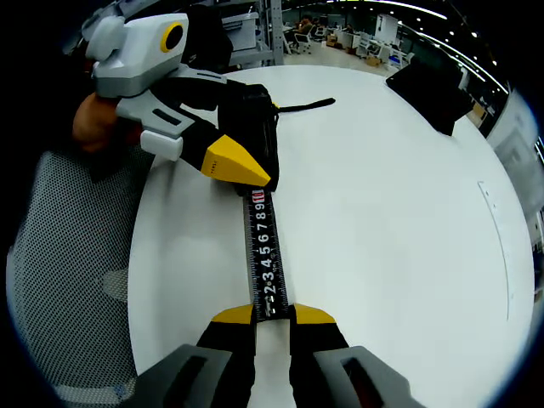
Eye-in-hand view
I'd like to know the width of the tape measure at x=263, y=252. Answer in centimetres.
2.2 cm wide.
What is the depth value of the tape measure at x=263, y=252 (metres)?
Depth: 0.122 m.
